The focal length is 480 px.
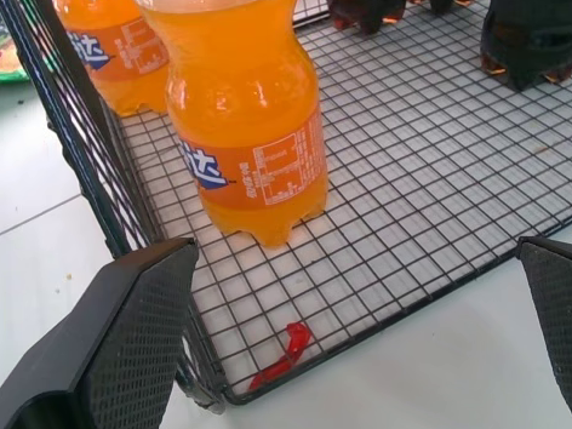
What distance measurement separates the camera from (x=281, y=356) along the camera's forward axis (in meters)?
0.20

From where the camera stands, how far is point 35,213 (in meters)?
0.28

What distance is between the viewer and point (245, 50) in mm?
168

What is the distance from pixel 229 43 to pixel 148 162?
145 mm

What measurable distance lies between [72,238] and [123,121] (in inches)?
3.85

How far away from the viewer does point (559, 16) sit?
24.9cm

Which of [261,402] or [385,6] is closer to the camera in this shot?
[261,402]

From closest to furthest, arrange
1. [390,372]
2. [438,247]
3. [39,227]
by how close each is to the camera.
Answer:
[390,372]
[438,247]
[39,227]

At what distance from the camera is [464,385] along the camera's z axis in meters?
0.17

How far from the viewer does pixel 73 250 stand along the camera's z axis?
0.835ft

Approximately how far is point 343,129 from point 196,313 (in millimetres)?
142

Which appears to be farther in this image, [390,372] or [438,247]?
[438,247]

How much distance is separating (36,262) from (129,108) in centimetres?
12.0

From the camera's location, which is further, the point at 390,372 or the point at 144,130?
the point at 144,130

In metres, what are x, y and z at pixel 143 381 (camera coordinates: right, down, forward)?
(-0.022, 0.026, 0.077)

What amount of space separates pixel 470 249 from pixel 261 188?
0.10 meters

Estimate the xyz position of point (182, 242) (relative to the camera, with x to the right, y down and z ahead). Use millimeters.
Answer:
(-22, 6, 102)

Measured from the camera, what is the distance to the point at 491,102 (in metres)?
0.28

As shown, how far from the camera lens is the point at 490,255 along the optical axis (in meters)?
0.21

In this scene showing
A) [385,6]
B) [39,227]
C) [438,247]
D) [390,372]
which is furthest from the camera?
[385,6]

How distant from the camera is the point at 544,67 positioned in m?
0.27

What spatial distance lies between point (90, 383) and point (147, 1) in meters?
0.14

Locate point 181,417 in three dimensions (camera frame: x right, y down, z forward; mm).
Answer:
(-40, 78, 188)
